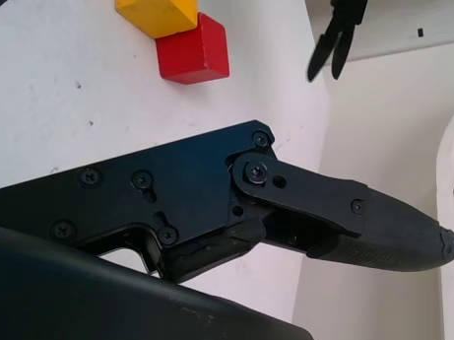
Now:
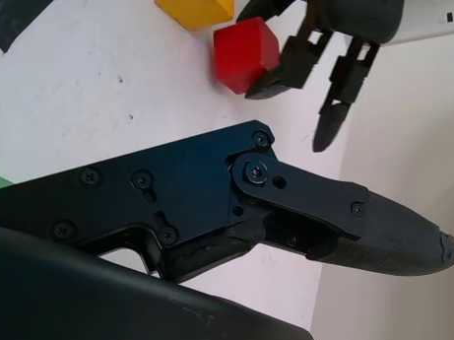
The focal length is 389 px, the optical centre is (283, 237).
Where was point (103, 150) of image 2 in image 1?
[61, 155]
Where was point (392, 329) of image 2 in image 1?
[372, 337]
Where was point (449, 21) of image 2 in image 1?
[419, 36]
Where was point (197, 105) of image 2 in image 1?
[162, 113]
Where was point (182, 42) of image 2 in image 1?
[145, 50]
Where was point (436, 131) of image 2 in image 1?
[410, 141]
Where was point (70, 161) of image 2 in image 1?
[24, 165]
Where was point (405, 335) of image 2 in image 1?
out of view
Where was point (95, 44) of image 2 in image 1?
[50, 49]
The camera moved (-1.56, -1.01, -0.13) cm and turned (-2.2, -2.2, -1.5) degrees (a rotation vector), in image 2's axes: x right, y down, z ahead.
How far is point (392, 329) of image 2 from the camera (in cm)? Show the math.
Match in image 1: (372, 337)
Lens distortion: small
Corrected for the turn = (372, 337) rotated by (2.2, 2.2, 1.5) degrees = (384, 325)
Disparity in x = 384 - 392 = -8 px, too small to triangulate
Depth by eye ≈ 82.4 cm
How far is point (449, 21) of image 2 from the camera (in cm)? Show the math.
Match in image 1: (419, 36)
Lens distortion: small
Corrected for the turn = (419, 36) rotated by (2.2, 2.2, 1.5) degrees = (445, 18)
Disparity in x = 445 - 449 = -4 px, too small to triangulate
Depth by eye ≈ 117.6 cm
